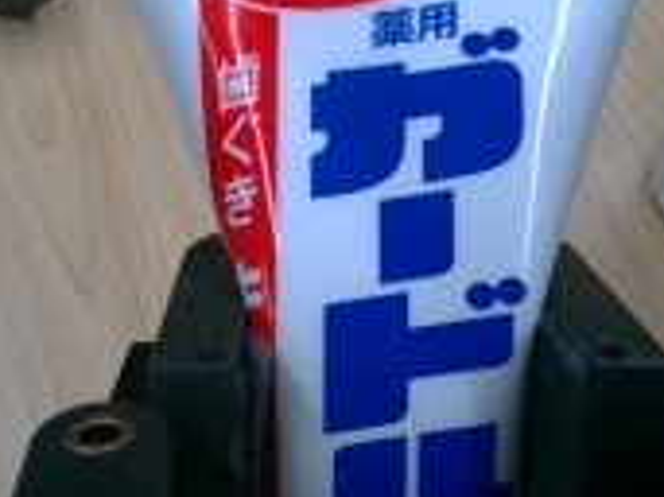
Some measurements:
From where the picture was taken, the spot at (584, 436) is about 76 mm away.
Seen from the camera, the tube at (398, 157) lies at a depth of 77 mm.
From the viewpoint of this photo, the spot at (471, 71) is 75 mm away.
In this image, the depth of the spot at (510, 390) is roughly 84 mm.
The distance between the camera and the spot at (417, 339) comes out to 82 mm.
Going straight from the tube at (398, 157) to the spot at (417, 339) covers 18 mm.
